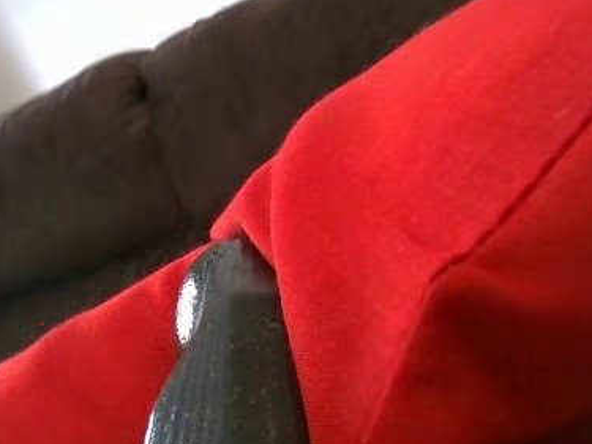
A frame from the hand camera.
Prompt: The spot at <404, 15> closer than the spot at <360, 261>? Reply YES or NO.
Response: NO.

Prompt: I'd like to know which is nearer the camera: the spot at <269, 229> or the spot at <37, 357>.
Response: spot at <269, 229>

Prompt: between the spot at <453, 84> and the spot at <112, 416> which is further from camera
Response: spot at <112, 416>

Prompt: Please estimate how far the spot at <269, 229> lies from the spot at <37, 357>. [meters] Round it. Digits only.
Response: 0.06

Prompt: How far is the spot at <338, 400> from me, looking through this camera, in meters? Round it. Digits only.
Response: 0.06

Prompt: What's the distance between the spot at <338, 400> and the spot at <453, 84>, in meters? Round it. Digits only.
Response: 0.04

